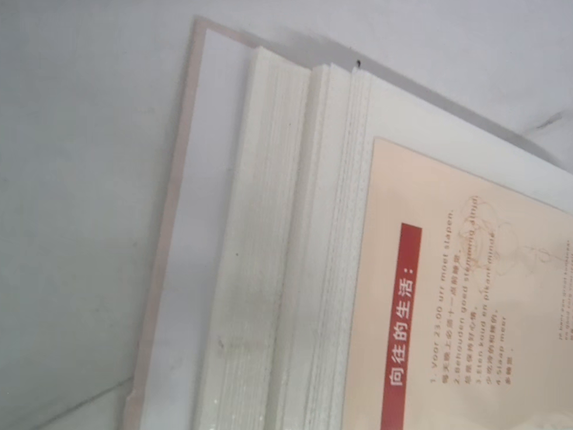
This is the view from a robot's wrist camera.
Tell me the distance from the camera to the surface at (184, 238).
About 116 millimetres

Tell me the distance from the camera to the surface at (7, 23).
About 103 millimetres

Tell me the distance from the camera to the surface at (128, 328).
About 110 millimetres

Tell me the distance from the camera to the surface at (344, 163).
About 133 millimetres

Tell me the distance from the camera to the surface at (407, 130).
About 143 millimetres

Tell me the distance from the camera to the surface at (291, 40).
About 139 millimetres

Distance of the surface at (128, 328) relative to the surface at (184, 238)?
About 28 millimetres

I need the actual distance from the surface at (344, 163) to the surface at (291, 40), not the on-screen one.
About 45 millimetres

